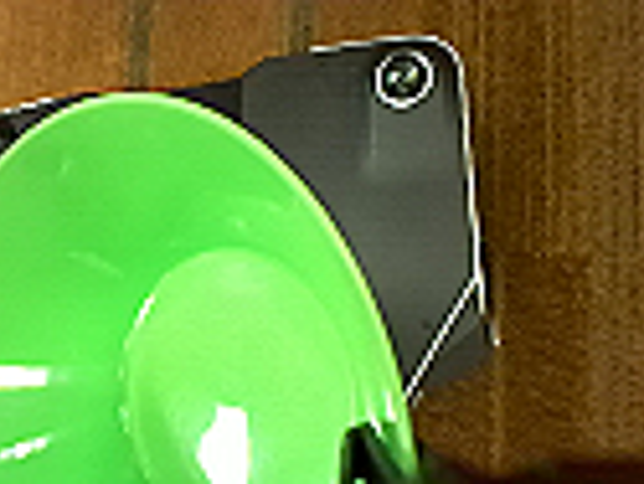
* **nearest to cam (the light green bowl near [141, 290]|the surface at [512, 445]):** the light green bowl near [141, 290]
* **estimated depth of the surface at [368, 126]:** 45.3 centimetres
* **the surface at [378, 363] camera range:** 12.6 centimetres
* **the surface at [363, 321] vs the surface at [151, 455] farther:** the surface at [151, 455]
* **the surface at [533, 95] depth:** 69.3 centimetres
* **depth at the surface at [476, 244]:** 42.1 centimetres
* **3D distance between the surface at [476, 244] and the light green bowl near [141, 290]:** 31.3 centimetres
* **Euclidean distance the surface at [368, 126] to the surface at [512, 445]:** 50.2 centimetres
